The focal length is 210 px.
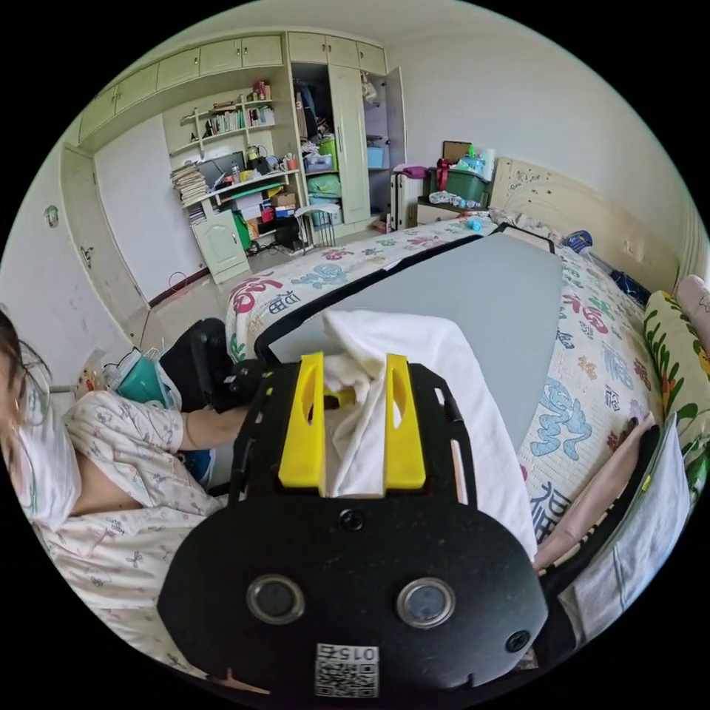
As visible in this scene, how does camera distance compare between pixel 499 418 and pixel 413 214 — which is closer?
pixel 499 418

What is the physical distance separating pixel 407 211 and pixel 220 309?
2.710 meters

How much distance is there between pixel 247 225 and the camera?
225.8 cm

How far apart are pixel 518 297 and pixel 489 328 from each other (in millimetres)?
267

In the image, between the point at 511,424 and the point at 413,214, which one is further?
the point at 413,214

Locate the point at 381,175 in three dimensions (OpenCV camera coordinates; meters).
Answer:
(0.461, -3.194, 2.789)

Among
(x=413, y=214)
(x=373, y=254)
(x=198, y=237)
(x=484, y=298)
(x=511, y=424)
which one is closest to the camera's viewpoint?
(x=511, y=424)

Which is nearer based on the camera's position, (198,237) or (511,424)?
(511,424)

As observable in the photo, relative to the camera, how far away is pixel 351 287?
650 mm

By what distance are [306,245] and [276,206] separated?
0.699m

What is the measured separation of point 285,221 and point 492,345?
9.927ft

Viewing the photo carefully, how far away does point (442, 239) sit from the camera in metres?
1.026

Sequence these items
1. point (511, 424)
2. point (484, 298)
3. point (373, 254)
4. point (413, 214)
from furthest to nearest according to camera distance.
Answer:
point (413, 214)
point (373, 254)
point (484, 298)
point (511, 424)

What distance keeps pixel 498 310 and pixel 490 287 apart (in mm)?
149

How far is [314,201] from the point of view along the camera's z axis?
8.030 ft

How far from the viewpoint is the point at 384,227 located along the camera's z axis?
9.820ft

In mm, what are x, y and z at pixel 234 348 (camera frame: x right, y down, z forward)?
(-428, -36, 665)

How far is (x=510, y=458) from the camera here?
0.268m

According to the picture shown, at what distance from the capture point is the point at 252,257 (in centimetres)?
271.0

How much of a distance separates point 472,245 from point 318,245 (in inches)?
94.47

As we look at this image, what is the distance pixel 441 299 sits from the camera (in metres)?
0.560

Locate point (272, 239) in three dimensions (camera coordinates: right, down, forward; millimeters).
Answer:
(-1311, -1903, 2849)

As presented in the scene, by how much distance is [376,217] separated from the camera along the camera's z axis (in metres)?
3.164
